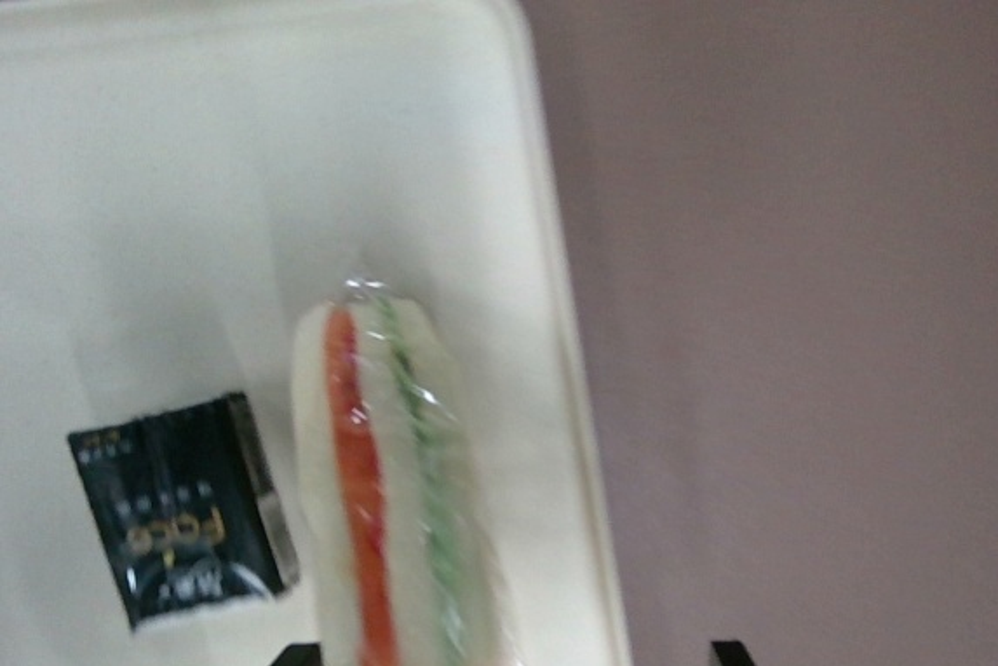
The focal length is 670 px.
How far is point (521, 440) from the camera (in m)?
0.260
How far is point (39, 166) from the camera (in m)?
0.234
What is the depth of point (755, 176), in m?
0.260
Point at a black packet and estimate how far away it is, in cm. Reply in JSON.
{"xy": [180, 489], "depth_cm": 22.1}
